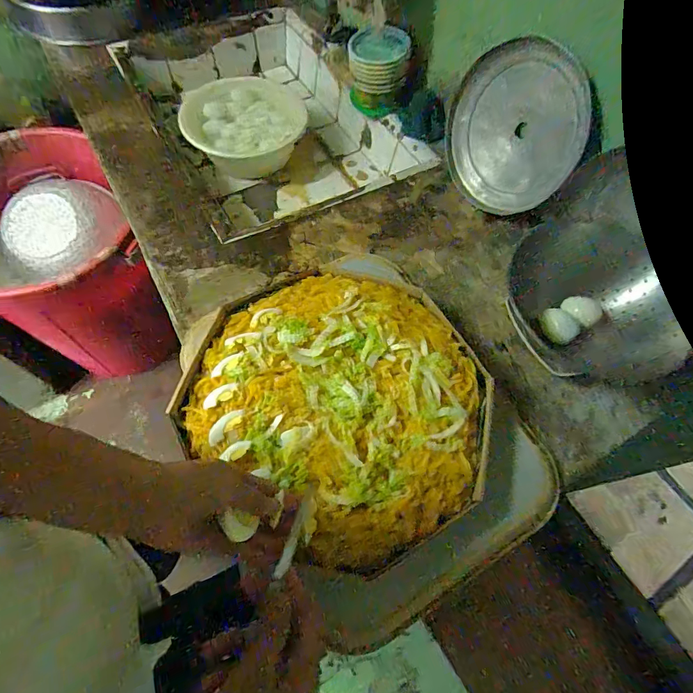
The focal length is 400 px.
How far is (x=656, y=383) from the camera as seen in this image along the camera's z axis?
1.674 feet

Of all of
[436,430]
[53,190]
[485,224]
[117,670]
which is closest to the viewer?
[117,670]

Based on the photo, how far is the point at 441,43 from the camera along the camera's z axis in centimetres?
70.1

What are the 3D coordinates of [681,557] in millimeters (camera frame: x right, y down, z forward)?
(864, 544, 1031)

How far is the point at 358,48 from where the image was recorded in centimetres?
74.6

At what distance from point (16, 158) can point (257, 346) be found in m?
1.03

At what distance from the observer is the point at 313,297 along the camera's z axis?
0.53 m

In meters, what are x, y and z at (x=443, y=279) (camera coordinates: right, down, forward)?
(0.154, -0.107, 0.634)

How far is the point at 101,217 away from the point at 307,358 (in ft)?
2.85

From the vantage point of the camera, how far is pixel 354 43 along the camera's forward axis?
2.429 ft

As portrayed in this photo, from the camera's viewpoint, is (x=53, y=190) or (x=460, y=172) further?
(x=53, y=190)

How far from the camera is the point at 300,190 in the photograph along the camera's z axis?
2.788ft

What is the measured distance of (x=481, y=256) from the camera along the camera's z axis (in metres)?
0.64

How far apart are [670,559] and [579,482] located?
84.8cm

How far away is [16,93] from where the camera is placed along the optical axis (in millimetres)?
934

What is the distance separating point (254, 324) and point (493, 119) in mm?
519

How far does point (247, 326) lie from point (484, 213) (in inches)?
17.61

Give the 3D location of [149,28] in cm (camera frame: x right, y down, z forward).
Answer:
(-42.6, -68.7, 86.5)

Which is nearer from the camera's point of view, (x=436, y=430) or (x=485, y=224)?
(x=436, y=430)

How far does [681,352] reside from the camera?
0.51 metres

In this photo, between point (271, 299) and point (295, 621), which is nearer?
point (295, 621)

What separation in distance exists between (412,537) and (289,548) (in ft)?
0.41

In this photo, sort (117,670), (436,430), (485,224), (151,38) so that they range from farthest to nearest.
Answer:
1. (151,38)
2. (485,224)
3. (436,430)
4. (117,670)
